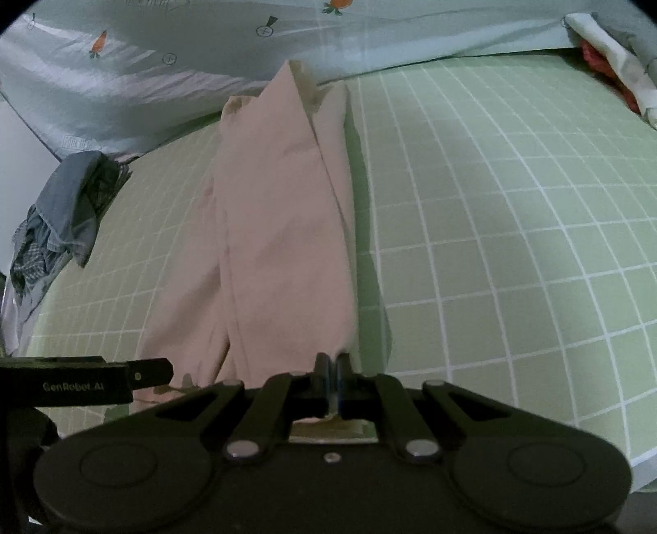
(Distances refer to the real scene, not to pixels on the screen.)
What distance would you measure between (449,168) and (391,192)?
61 millimetres

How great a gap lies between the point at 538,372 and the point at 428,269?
3.87 inches

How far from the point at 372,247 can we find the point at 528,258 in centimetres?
11.3

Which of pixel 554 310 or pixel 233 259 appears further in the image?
pixel 233 259

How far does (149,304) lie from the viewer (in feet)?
0.85

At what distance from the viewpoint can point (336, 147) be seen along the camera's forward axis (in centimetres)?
26.9

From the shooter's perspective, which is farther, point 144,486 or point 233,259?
point 233,259

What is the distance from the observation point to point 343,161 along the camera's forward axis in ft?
0.84

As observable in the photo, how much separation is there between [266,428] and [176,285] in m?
0.22

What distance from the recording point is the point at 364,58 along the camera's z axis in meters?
0.42

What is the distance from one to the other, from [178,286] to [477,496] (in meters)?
0.26

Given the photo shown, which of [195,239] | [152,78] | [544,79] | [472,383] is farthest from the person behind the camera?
[152,78]

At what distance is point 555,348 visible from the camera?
0.465 ft

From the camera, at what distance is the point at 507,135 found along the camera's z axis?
256mm

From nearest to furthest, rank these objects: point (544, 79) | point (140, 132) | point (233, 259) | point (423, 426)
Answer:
1. point (423, 426)
2. point (233, 259)
3. point (544, 79)
4. point (140, 132)

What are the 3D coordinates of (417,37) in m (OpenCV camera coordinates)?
(0.140, -0.414, 0.381)

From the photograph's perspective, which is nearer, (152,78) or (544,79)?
(544,79)

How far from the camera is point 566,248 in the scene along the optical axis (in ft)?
0.56

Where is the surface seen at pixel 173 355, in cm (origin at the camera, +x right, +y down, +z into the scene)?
(-12.4, 5.6, 20.6)

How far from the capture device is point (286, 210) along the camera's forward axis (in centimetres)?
23.9

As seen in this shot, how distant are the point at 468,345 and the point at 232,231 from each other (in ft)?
0.67

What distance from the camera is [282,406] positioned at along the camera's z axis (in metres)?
0.07

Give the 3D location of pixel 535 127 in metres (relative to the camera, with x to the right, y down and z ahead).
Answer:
(0.224, -0.172, 0.254)
